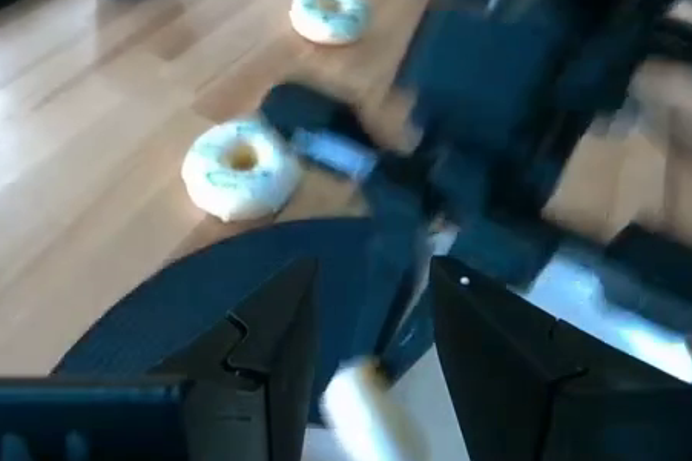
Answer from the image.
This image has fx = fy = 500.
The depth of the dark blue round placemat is 31 centimeters.
